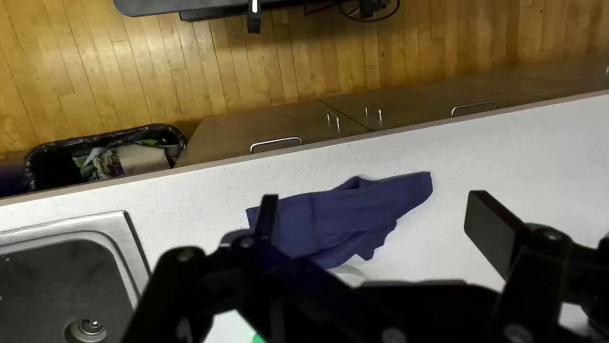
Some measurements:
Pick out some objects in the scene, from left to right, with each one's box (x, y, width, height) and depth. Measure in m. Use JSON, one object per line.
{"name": "stainless steel sink", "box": [0, 212, 149, 131], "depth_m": 0.724}
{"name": "black trash bin", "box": [23, 124, 164, 68], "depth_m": 0.912}
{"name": "wooden cabinet", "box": [177, 101, 192, 65], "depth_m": 0.944}
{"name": "dark blue cloth", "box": [277, 172, 155, 96], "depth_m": 0.584}
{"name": "wooden cabinet", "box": [322, 55, 287, 76], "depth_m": 0.999}

